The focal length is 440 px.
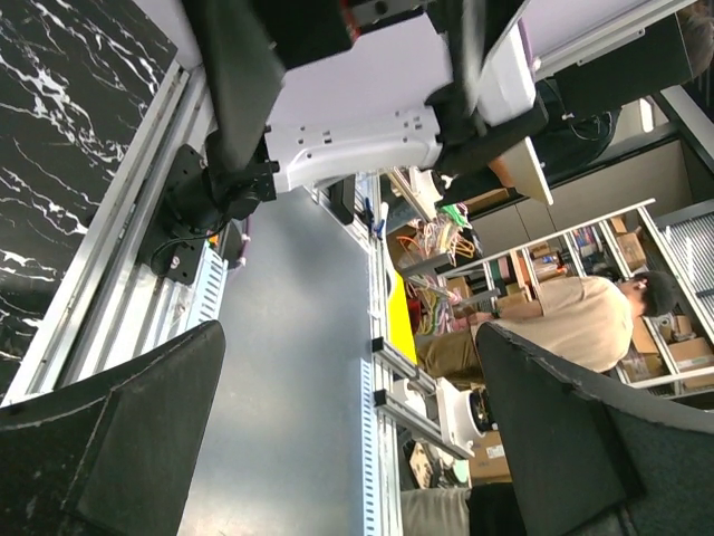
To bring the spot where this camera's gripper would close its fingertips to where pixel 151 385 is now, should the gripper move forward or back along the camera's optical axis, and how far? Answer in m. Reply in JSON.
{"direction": "back", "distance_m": 0.055}

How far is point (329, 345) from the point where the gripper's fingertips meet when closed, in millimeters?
599

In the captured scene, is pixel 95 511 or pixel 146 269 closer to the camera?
pixel 95 511

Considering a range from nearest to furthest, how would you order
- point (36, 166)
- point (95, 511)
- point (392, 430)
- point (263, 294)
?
1. point (95, 511)
2. point (36, 166)
3. point (263, 294)
4. point (392, 430)

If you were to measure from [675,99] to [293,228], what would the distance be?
4702 mm

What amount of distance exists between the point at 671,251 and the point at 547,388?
14.729 feet

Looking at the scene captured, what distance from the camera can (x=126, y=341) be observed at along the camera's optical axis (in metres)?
0.42

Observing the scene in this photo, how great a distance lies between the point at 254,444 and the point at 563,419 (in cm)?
49.1

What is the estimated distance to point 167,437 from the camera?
0.339 feet

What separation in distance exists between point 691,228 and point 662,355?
1233mm

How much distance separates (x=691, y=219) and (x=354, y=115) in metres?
4.15

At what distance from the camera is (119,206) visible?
47.0cm

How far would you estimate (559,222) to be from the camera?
14.058 ft

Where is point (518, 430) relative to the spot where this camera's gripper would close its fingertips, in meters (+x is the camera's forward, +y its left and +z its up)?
(-0.036, -0.044, -0.022)

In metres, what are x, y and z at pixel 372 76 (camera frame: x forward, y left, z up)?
(0.740, -0.023, 0.334)

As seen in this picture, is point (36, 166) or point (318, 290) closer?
point (36, 166)

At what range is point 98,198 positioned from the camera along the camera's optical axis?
1.474 feet

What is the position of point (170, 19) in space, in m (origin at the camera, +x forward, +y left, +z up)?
(0.633, 0.277, 0.371)

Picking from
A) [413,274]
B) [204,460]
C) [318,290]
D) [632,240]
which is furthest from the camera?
[632,240]

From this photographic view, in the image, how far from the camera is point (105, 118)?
0.49 metres

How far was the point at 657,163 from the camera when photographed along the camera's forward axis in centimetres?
403.3

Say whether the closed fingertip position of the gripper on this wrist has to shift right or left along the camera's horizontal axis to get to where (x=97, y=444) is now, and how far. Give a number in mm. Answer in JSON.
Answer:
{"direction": "left", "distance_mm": 43}

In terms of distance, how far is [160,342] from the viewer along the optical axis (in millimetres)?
452

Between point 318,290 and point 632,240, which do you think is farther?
point 632,240

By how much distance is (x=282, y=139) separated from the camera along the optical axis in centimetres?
46.9

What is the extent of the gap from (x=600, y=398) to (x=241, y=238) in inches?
22.87

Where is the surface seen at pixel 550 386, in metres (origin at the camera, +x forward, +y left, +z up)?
(0.095, -0.042, -0.025)
